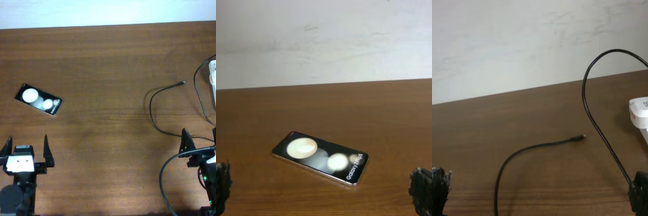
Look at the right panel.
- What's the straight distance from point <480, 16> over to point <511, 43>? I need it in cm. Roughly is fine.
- 11 centimetres
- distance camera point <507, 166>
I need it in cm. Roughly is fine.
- 35 centimetres
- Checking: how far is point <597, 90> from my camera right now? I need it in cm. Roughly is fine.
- 53 centimetres
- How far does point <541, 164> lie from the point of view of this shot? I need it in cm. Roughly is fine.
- 34 centimetres
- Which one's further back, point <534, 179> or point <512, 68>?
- point <512, 68>
